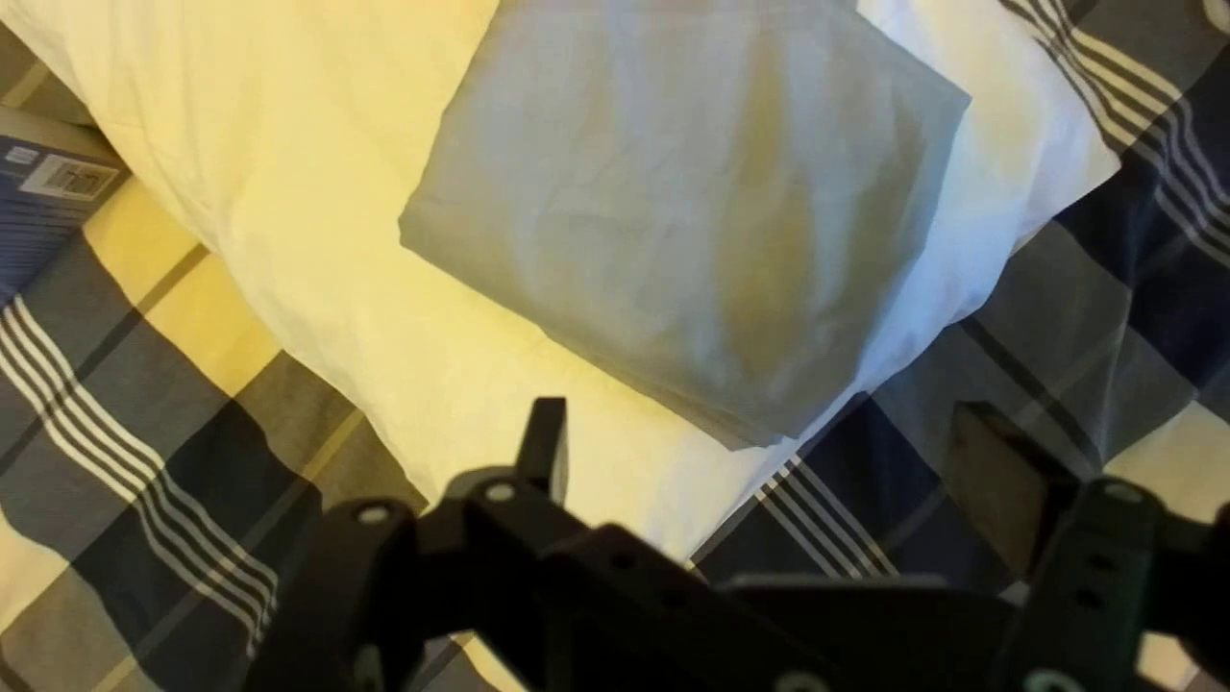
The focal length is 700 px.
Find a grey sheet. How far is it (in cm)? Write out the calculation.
Position in the image: (676, 193)
Opposite edges: (474, 57), (898, 284)
Apparent span = sqrt((898 - 474)**2 + (284 - 57)**2) = 481 px
True span ~ 20.6 cm
Distance = focal length * true span / apparent span = 700 * 20.6 / 481 = 30.0 cm
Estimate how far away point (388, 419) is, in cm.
38.6
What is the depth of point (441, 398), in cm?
37.7
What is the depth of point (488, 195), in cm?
29.3
